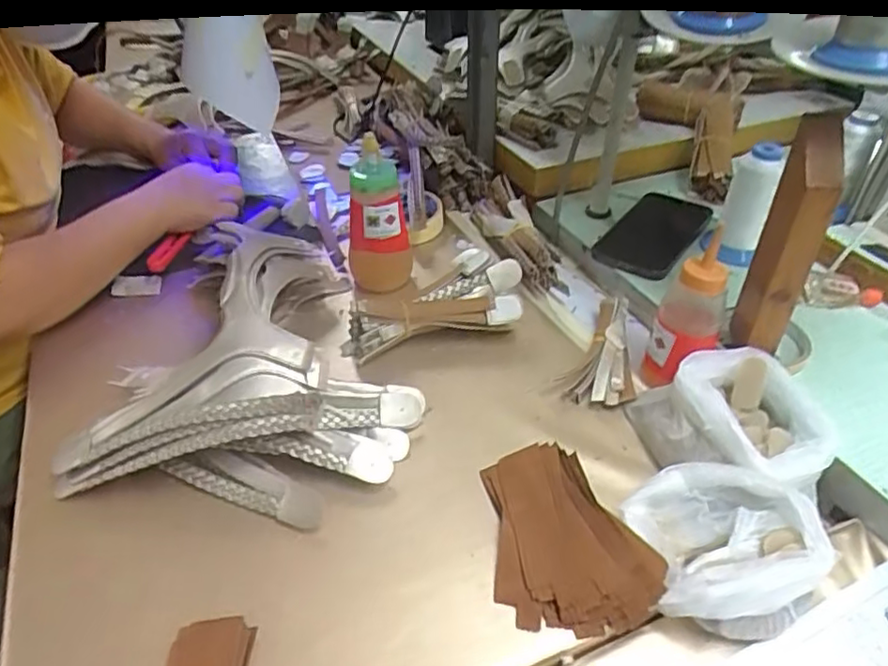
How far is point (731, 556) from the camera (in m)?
0.391
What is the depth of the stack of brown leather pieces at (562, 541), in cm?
43.7
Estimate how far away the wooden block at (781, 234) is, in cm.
49.6
